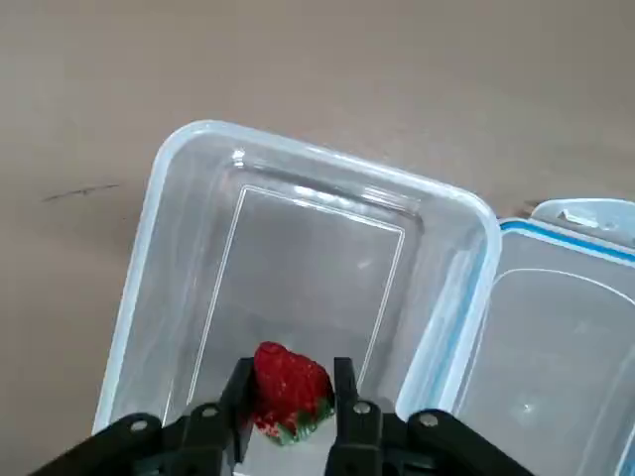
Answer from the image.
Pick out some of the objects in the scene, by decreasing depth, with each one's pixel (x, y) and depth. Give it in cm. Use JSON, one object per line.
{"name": "clear plastic lid", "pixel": [549, 380], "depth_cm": 21.1}
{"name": "clear plastic container", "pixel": [246, 237], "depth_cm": 20.2}

